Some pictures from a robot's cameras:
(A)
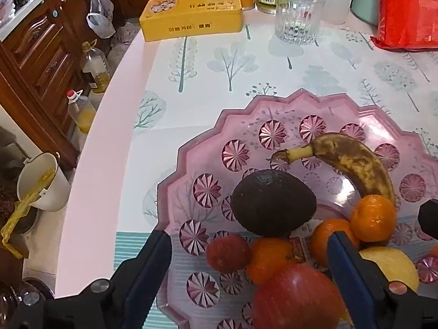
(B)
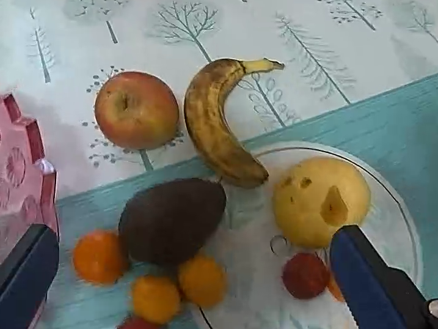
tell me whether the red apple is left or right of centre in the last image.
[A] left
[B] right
A
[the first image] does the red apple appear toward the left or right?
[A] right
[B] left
A
